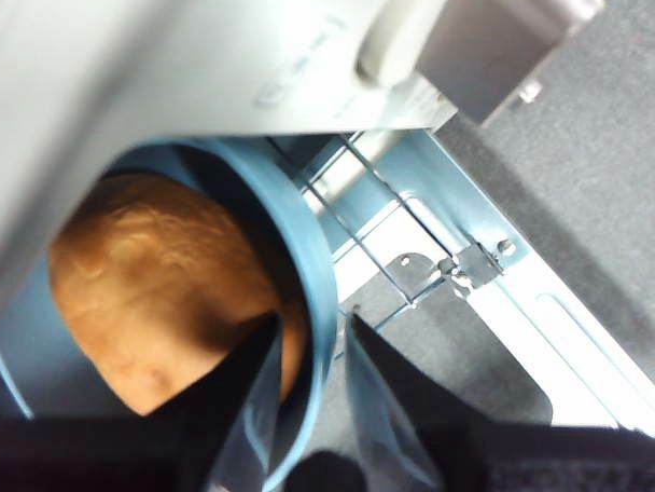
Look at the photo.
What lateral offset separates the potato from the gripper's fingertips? That's 1.5 inches left.
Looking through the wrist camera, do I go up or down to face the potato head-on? It's up.
